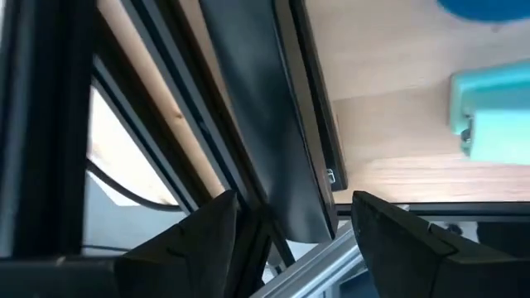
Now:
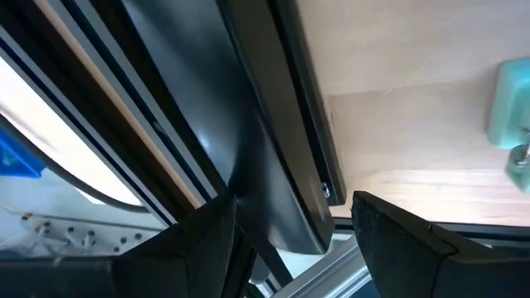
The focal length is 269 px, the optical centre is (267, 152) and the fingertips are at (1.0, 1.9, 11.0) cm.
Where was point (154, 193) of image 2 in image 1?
[187, 188]
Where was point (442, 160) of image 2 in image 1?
[420, 148]
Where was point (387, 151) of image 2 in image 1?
[379, 143]
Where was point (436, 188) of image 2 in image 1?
[418, 172]
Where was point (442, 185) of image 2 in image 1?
[422, 168]
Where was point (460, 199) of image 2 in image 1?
[437, 180]
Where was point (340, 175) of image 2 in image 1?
[343, 163]
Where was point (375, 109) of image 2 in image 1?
[369, 111]
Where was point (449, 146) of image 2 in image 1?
[423, 136]
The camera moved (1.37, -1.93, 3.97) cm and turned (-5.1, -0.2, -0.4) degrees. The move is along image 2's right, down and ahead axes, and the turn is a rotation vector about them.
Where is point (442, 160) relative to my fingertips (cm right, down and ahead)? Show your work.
Same point in image 1: (420, 148)
Lens distortion: small
Corrected for the turn = (420, 148) rotated by (5.1, 0.2, 0.4) degrees = (422, 125)
Shift in y = 125 - 160 = -35 px
Pixels from centre = 125 - 152 = -27 px
Depth = (focal length · move down - pixels from centre · move ahead) / shift = (269 · (-1.93) - (-27) · 3.97) / (-35) = (-519.17 - (-107.19)) / (-35) = -411.98 / (-35) = 11.8 cm
Right of the camera = (x - centre x) · depth / focal length = (442 - 267) · 11.8 / 269 = 7.7 cm
Down from the camera = (y - centre y) · depth / focal length = (160 - 152) · 11.8 / 269 = 0.4 cm
Offset = (right, down, depth) - fingertips = (7.7, 0.4, 11.8) - (1.0, 1.9, 11.0) = (6.7, -1.5, 0.8) cm
Between the fingers? no
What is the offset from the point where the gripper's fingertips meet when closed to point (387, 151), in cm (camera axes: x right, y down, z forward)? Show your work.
Same point in image 1: (379, 143)
Lens distortion: small
Corrected for the turn = (379, 143) rotated by (5.1, 0.2, 0.4) degrees = (381, 120)
Shift in y = 120 - 151 = -31 px
Pixels from centre = 120 - 152 = -32 px
Depth = (focal length · move down - pixels from centre · move ahead) / shift = (269 · (-1.93) - (-32) · 3.97) / (-31) = (-519.17 - (-127.04)) / (-31) = -392.13 / (-31) = 12.6 cm
Right of the camera = (x - centre x) · depth / focal length = (387 - 267) · 12.6 / 269 = 5.6 cm
Down from the camera = (y - centre y) · depth / focal length = (151 - 152) · 12.6 / 269 = 0.0 cm
Offset = (right, down, depth) - fingertips = (5.6, 0.0, 12.6) - (1.0, 1.9, 11.0) = (4.6, -1.9, 1.6) cm
Between the fingers? no
